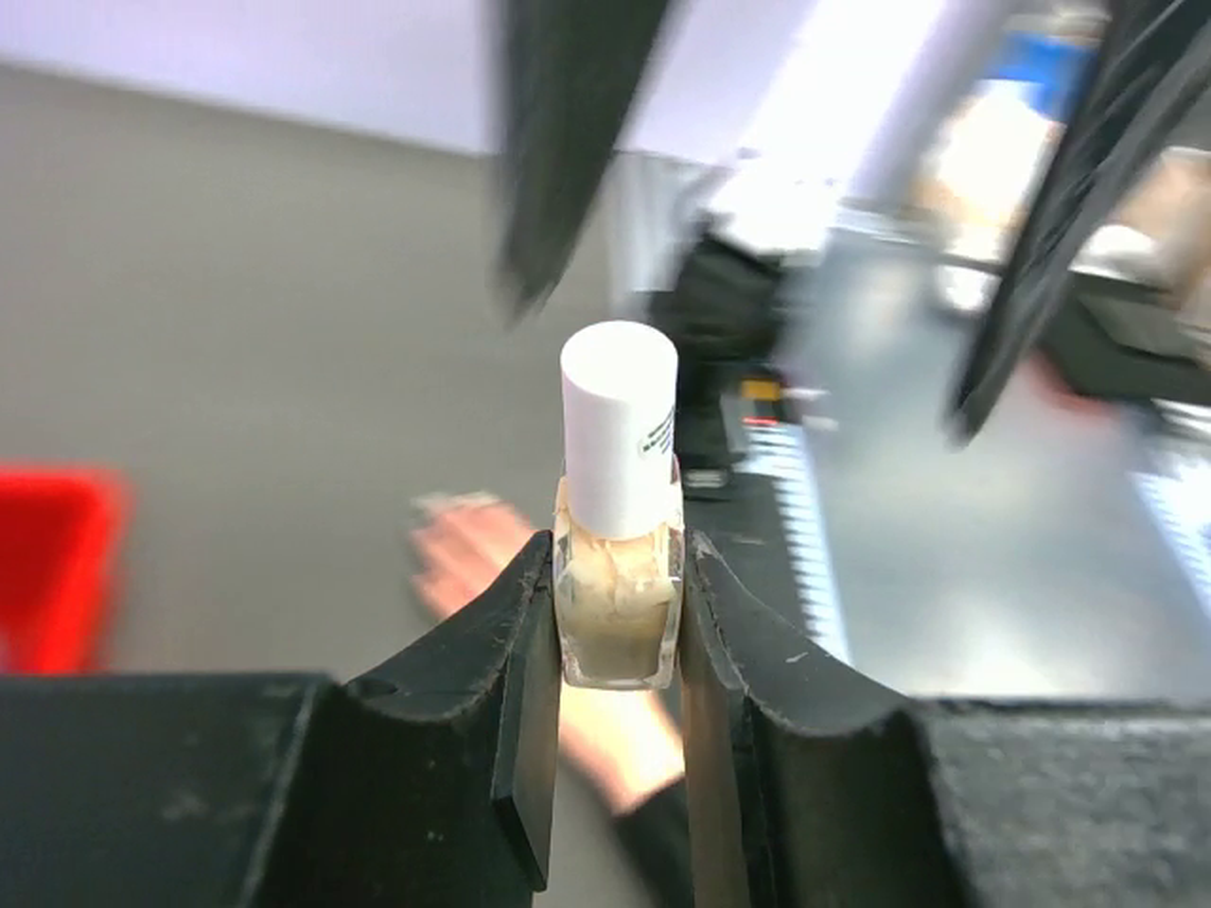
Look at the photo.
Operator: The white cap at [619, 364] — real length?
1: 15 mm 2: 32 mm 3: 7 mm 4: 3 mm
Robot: 2
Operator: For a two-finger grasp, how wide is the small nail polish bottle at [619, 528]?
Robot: 19 mm
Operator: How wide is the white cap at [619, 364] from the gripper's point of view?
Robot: 15 mm
